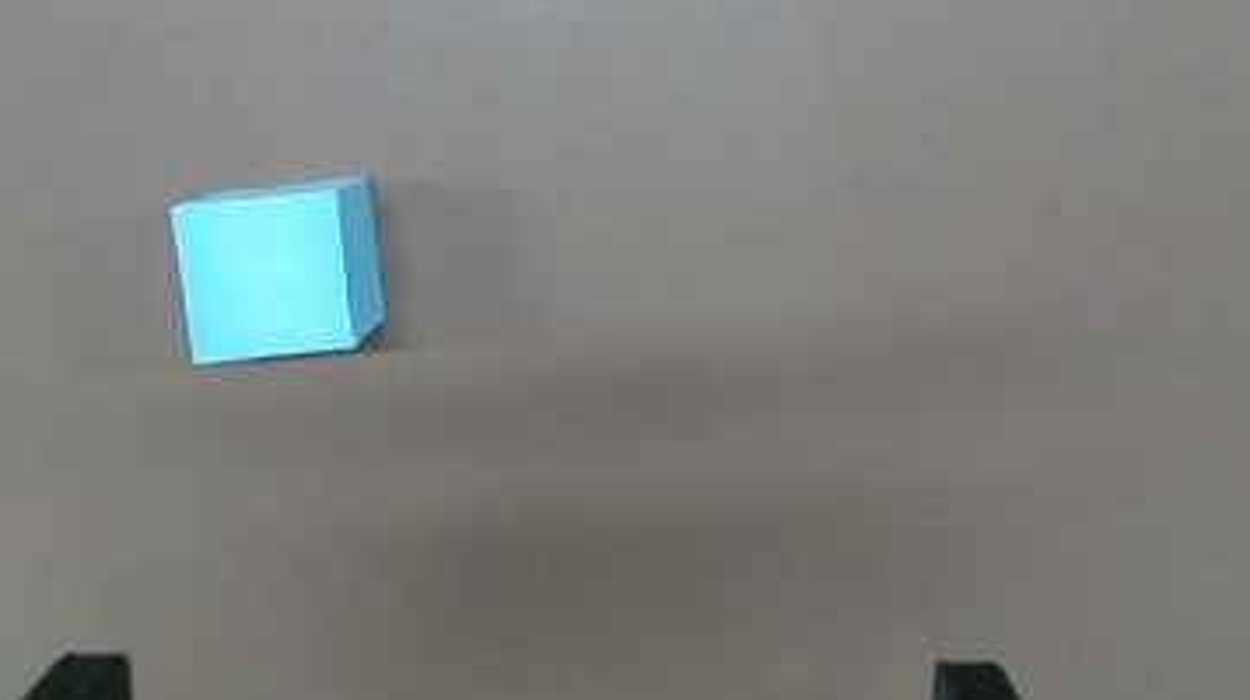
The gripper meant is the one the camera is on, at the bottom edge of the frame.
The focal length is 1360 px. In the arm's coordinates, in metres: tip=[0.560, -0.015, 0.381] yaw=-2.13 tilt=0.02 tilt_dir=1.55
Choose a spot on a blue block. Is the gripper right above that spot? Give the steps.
Blue block: at (274, 264)
Going straight down, the gripper lands at: (617, 233)
Error right in the image ≈ -0.124 m
Error up in the image ≈ 0.000 m
Image right, in the arm's axes = (cos(yaw), sin(yaw)) = (cos(-2.13), sin(-2.13)) = (-0.531, -0.848)
Image up, in the arm's axes = (-sin(yaw), cos(yaw)) = (0.848, -0.531)
Move = error right * image right + error up * image up = -0.124 * (-0.531, -0.848) + 0.000 * (0.848, -0.531) = (0.066, 0.105) m
Goal = tip + move = (0.560, -0.015) + (0.066, 0.105) = (0.626, 0.090) m
Length of the move = sqrt(0.066^2 + 0.105^2) = 0.124 m
Lined up (within 0.02 m)? 0.124 >= 0.02, so no
